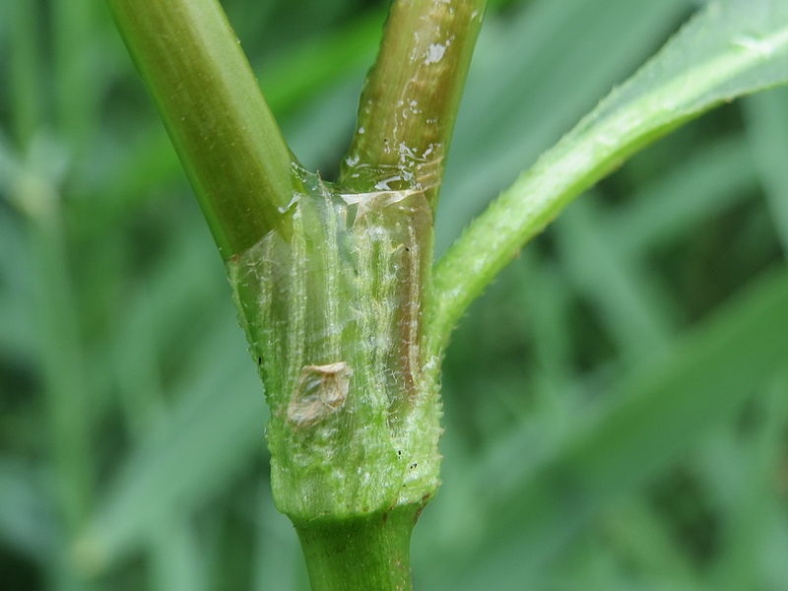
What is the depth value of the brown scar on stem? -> approximately 6.2 centimetres
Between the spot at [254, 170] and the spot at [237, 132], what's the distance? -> approximately 0.2 centimetres
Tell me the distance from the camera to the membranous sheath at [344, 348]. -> approximately 6.3 centimetres
